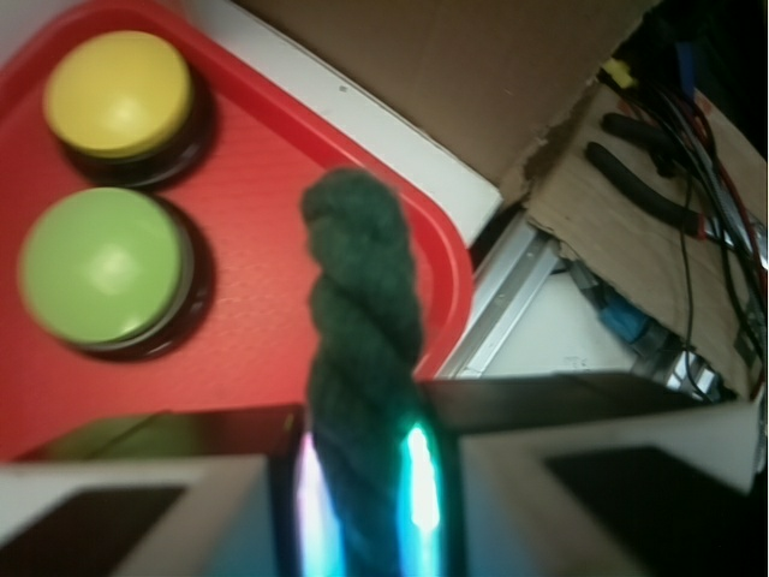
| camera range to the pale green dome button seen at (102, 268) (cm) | 16.6 |
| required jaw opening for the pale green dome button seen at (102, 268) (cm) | 7.3 |
